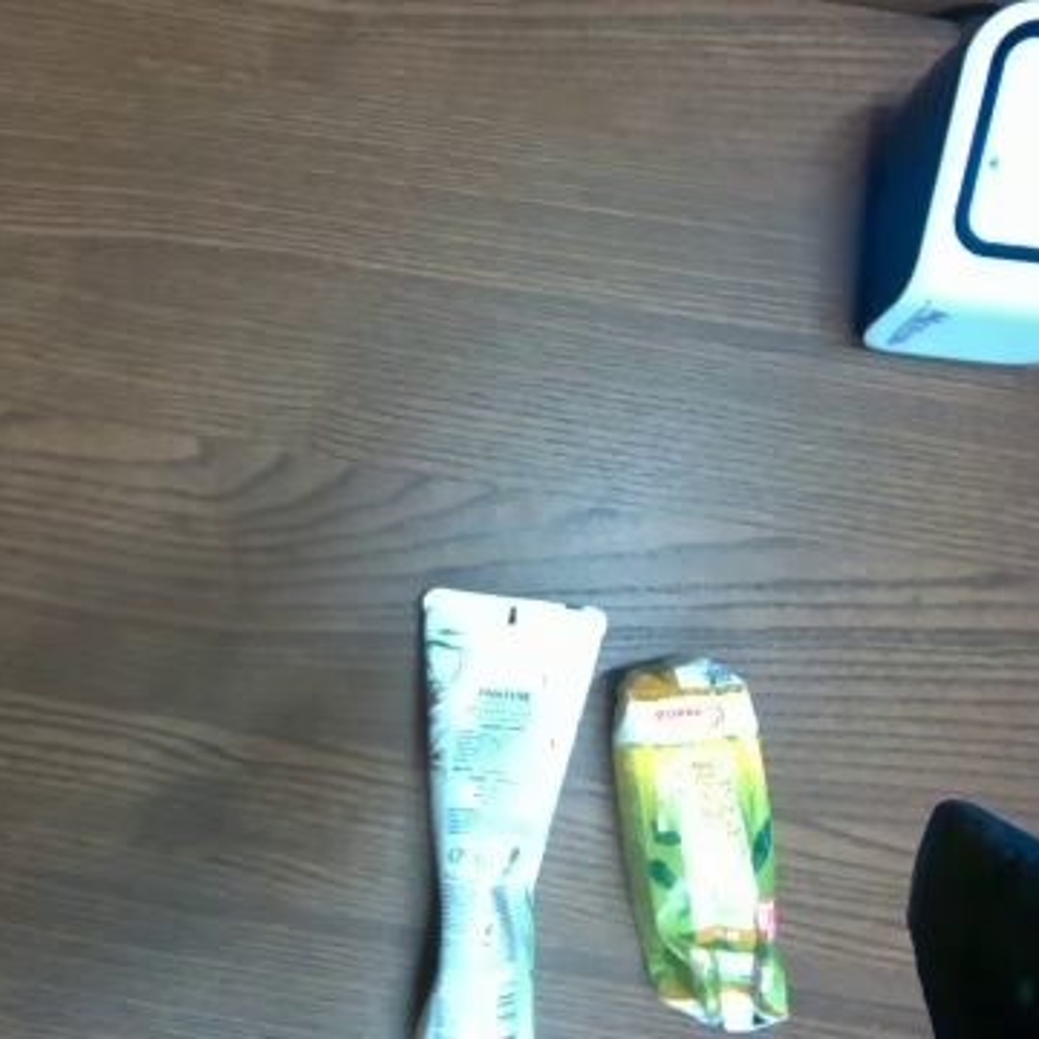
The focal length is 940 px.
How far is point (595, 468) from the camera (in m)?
0.419
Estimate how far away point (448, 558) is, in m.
0.415
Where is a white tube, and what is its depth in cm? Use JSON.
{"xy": [509, 647], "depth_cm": 39.3}
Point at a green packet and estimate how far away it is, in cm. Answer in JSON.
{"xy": [688, 754], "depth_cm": 36.8}
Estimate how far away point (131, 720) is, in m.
0.408
